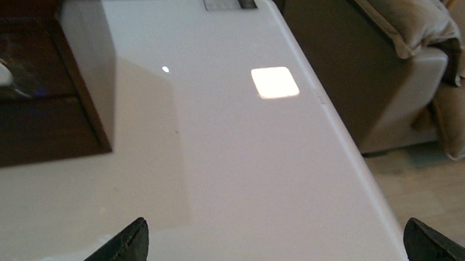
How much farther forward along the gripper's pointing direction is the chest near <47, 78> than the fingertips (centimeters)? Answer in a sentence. To be level with the chest near <47, 78>, the gripper must still advance 25.0 cm.
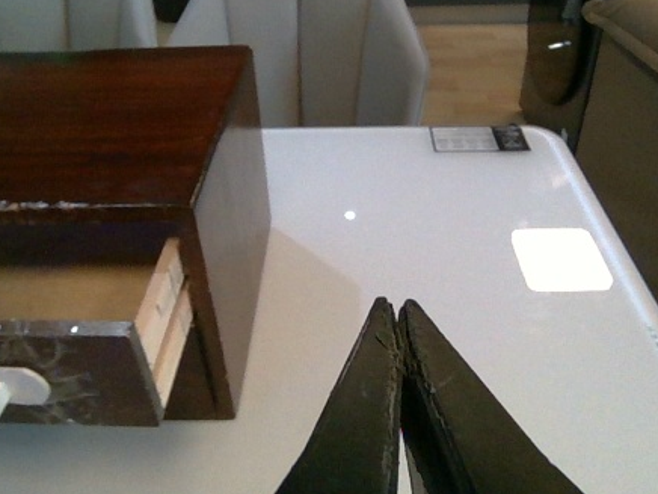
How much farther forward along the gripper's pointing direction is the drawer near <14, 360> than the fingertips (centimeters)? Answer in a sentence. To be level with the drawer near <14, 360>, the gripper must still advance 13.7 cm.
